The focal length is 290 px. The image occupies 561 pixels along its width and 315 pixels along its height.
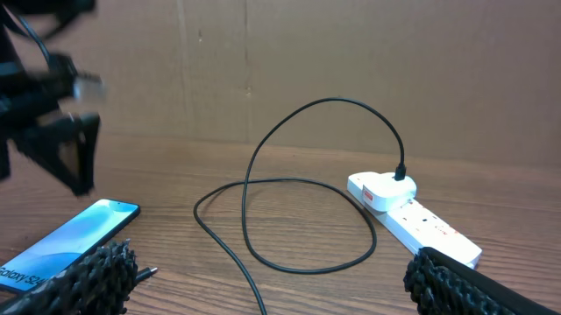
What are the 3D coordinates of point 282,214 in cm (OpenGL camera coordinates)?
(0.7, -8.6, -41.5)

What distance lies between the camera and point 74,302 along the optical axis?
0.067 meters

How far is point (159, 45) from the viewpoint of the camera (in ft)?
1.963

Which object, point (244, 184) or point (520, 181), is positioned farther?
point (520, 181)

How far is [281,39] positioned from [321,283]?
0.444 metres

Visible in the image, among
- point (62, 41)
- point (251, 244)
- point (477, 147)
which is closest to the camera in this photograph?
point (251, 244)

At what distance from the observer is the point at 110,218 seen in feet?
1.282

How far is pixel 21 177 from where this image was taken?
19.99 inches

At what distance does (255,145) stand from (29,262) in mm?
423

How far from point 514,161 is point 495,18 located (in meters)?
0.283

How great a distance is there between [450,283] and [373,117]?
54.3cm

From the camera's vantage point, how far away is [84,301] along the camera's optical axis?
7.0cm

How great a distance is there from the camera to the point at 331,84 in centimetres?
57.2

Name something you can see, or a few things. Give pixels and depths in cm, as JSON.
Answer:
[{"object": "cardboard wall", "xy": [351, 60], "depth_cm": 54.8}]

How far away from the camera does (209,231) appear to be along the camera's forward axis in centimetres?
36.0

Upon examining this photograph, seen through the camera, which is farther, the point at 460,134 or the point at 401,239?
the point at 460,134

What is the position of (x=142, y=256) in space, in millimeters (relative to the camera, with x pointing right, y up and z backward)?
(-163, -121, -340)

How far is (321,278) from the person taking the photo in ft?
1.021
